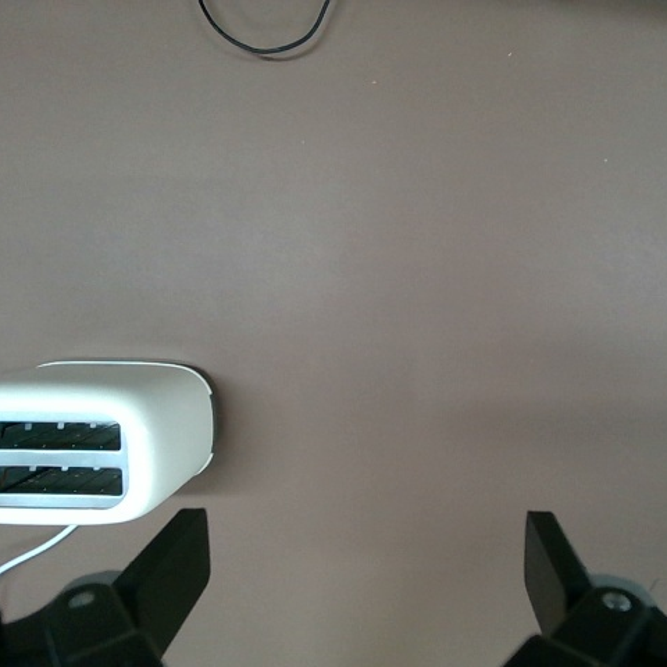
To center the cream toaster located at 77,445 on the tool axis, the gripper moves 29.4 cm left and 6.7 cm down.
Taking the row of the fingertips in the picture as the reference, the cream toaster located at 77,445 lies above it.
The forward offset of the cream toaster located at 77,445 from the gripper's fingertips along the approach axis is 33.3 cm.
